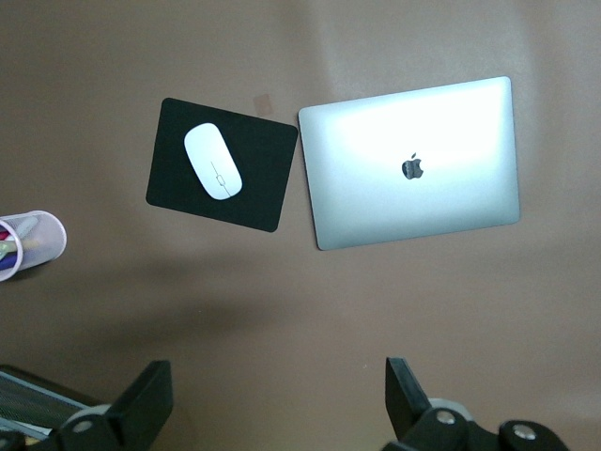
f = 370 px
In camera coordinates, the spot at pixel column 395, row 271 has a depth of 558 mm.
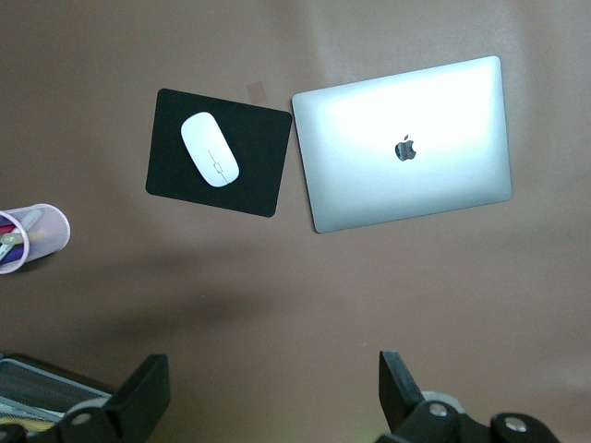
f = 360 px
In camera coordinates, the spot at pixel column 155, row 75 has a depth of 529 mm.
